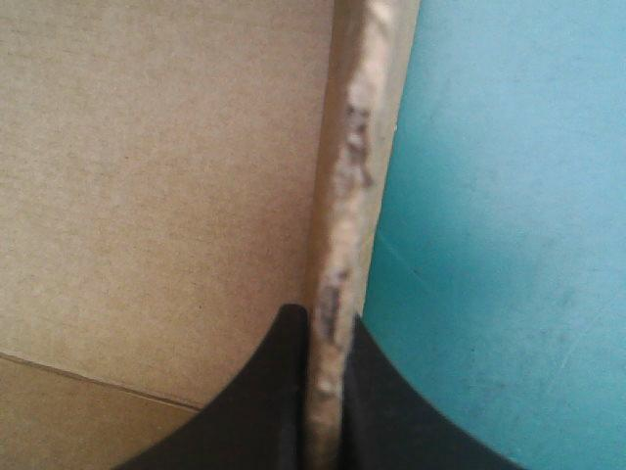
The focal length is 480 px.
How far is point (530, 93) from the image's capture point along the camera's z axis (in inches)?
6.21

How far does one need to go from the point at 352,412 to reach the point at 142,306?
0.439 ft

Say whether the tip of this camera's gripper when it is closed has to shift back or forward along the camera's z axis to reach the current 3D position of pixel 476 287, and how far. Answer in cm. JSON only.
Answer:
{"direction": "forward", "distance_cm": 4.6}

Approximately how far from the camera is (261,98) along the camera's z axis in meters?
0.170

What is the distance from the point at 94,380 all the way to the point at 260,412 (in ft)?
0.486

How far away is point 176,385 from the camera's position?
0.189 meters

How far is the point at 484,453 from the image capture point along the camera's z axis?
2.50 inches

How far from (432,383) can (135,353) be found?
11.3 centimetres

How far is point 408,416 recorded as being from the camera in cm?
7.3

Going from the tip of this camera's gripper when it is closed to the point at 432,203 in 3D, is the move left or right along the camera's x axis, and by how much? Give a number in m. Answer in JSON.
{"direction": "right", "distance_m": 0.041}

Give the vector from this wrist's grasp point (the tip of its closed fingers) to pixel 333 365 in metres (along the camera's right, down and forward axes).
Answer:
(0.003, -0.002, -0.029)

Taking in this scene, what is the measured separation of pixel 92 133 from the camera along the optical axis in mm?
183

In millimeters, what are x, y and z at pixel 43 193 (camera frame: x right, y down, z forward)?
(-104, -7, 189)

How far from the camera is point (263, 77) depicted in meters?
0.169

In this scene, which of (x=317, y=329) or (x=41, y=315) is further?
(x=41, y=315)

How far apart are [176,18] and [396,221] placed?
4.17 inches

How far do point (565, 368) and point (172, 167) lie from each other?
15.5 cm

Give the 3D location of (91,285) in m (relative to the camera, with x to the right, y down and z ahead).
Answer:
(-0.086, 0.029, 0.190)

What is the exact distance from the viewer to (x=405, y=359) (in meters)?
0.177

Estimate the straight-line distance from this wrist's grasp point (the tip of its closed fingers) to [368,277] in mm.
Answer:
58

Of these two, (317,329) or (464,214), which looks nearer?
(317,329)

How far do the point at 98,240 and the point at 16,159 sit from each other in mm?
46

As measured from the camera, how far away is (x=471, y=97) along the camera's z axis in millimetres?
161

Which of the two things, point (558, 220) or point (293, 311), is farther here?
point (558, 220)

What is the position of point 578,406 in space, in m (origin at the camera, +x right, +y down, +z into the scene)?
(0.090, 0.066, 0.166)
